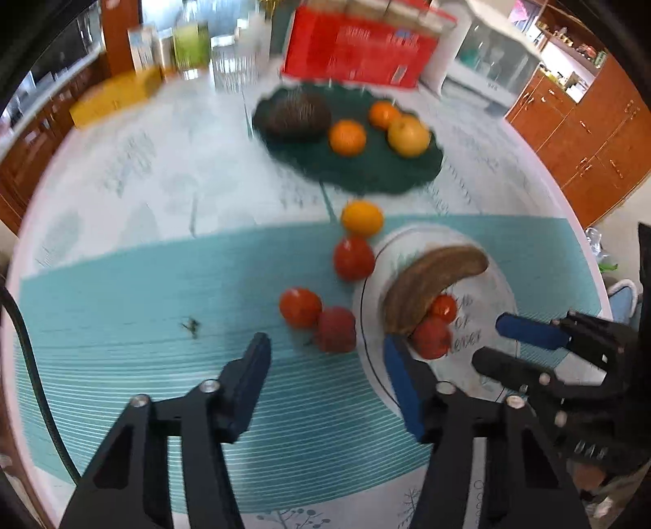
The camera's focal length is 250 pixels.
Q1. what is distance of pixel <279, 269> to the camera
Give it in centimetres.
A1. Looks like 19.6 cm.

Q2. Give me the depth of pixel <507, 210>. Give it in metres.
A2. Estimated at 0.298 m.

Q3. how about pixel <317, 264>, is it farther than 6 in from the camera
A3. yes

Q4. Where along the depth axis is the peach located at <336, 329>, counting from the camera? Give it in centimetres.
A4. The camera is 15.7 cm from the peach located at <336, 329>.

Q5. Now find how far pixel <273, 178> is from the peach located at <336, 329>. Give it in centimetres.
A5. 16.2 cm

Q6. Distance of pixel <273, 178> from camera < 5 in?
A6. no

